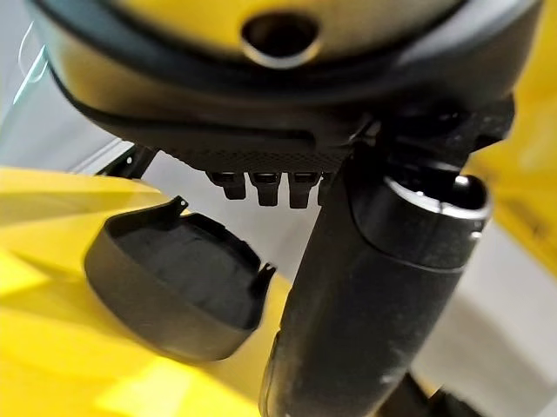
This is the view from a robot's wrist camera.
1. Where along the depth axis is the spot at (114, 293), counting from the camera in millimeters? Digits only.
176
2. How far away from the viewer does the spot at (24, 288) sit in millimeters? Digits only.
155
3. What is the distance between the camera and the spot at (137, 307) in millimeters? Digits only.
174
4. How far is the spot at (117, 340) from where the picture was taken in millimeters? Digits only.
168
5. Where along the depth axis is the spot at (41, 305), counting from the camera in millimeters? Digits only.
153
6. What's the distance from my viewpoint to the spot at (150, 302) in millimeters? Digits only.
174
